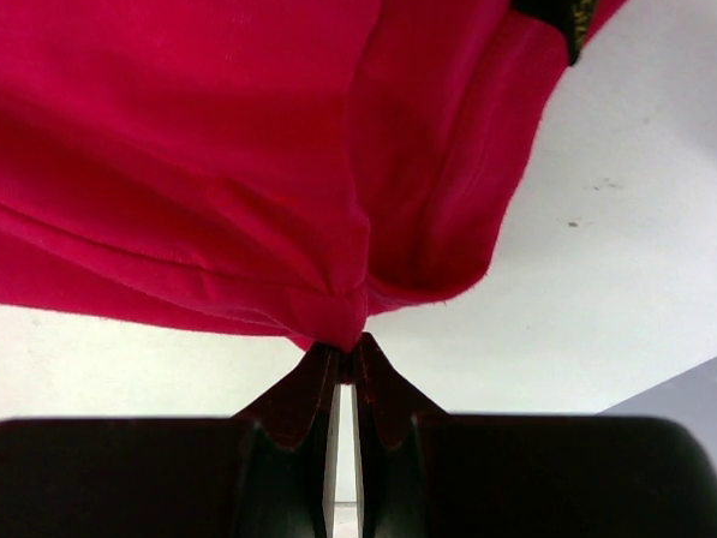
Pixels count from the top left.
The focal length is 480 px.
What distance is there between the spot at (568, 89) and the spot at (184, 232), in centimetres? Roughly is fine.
10 centimetres
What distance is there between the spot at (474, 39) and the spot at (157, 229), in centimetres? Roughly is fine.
9 centimetres
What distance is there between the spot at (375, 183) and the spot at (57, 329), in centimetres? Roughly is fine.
13 centimetres
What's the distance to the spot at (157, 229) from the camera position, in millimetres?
123 millimetres
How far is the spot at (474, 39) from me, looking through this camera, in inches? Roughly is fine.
4 inches
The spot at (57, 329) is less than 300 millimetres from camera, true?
Yes
